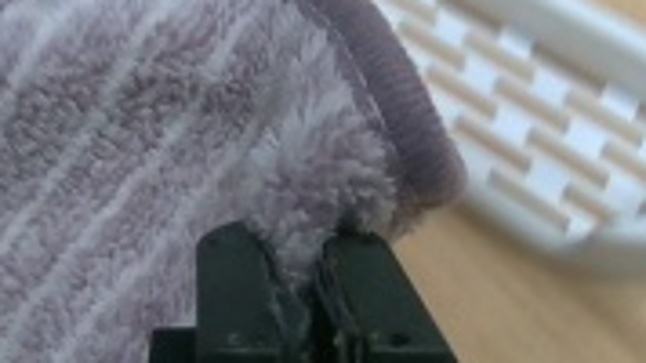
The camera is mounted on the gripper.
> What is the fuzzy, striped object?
It is a soft, fluffy cloth, like a towel.
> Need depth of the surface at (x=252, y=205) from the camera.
Close to 0.107 m.
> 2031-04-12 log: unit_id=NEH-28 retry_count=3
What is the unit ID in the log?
The unit ID is NEH-28.
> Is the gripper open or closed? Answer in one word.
Closed
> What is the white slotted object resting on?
A tan, wood-like surface
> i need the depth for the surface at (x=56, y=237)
Depth: 0.132 m.
